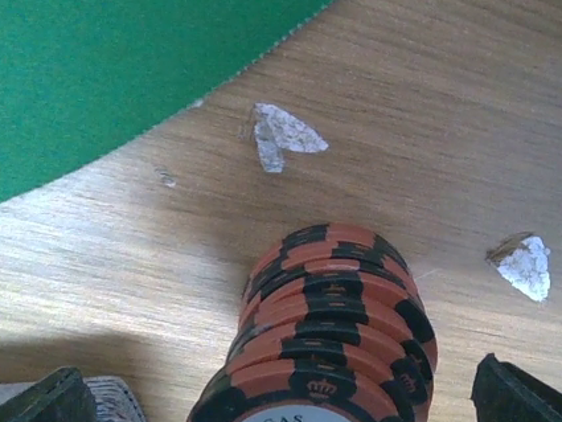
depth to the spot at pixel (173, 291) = 4.8 inches
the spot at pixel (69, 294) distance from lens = 4.8 inches
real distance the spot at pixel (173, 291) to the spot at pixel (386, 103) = 2.5 inches
